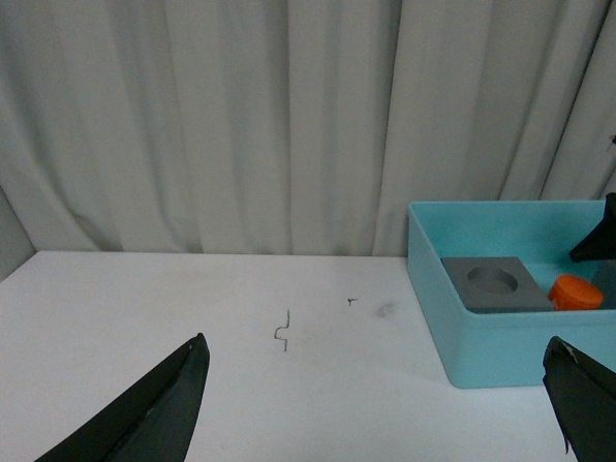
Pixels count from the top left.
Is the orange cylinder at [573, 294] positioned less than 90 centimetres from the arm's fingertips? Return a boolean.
True
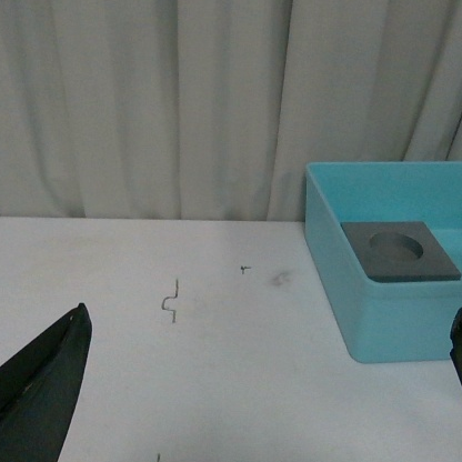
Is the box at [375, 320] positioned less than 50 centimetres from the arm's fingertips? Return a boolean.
True
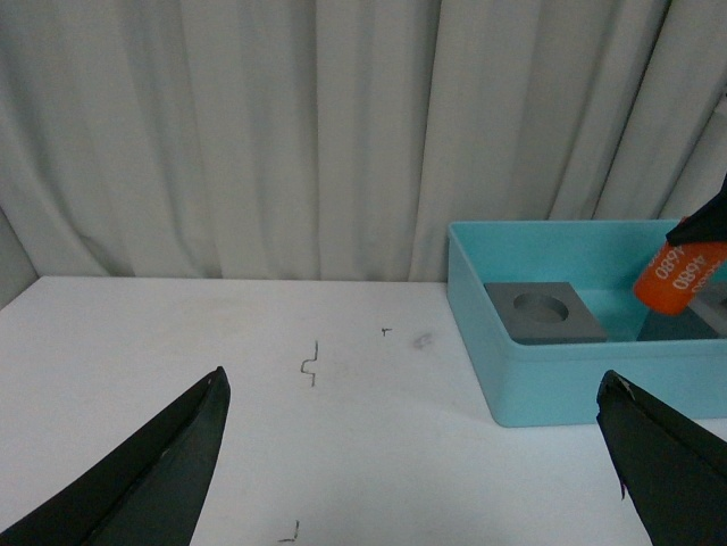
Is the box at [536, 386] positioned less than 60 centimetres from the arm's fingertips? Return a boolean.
True
